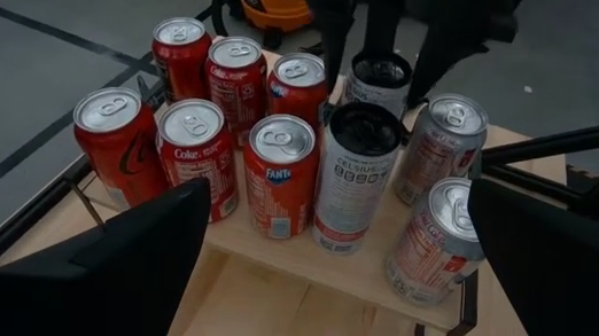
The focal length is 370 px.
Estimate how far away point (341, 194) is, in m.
0.295
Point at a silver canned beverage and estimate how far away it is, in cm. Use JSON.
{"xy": [436, 256], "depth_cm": 27.9}
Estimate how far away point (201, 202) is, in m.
0.099
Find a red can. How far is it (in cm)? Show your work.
Location: (181, 43)
Edge pixels: (157, 62), (207, 56)
Size in the image = √((207 - 157)² + (62 - 56)²) = 50 px
Physical size ≈ 5.5 cm
Distance = focal length × physical size / size in the image = 370 × 5.5 / 50 = 40.7 cm
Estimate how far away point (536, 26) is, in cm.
262.1
